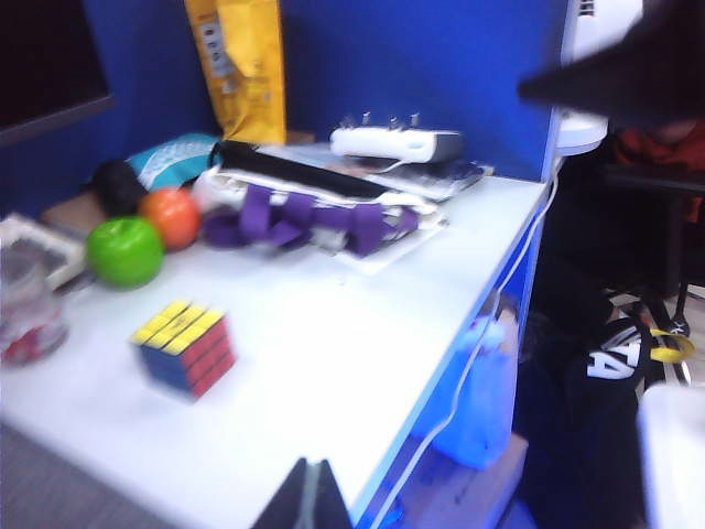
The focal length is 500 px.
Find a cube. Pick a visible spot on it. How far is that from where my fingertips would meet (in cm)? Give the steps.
Where the fingertips would meet: at (312, 466), depth ≈ 9.5 cm
Cube: at (182, 344), depth ≈ 41.0 cm
Forward = object depth - fingertip depth = 41.0 - 9.5 = 31.5 cm
Right of the fingertips ≈ -13.8 cm
Down from the fingertips ≈ 2.6 cm
Total distance = √(forward² + right² + down²) = √(31.5² + (-13.8)² + 2.6²) = 34.5 cm
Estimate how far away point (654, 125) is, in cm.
24.4
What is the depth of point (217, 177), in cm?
62.9
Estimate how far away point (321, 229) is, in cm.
62.4
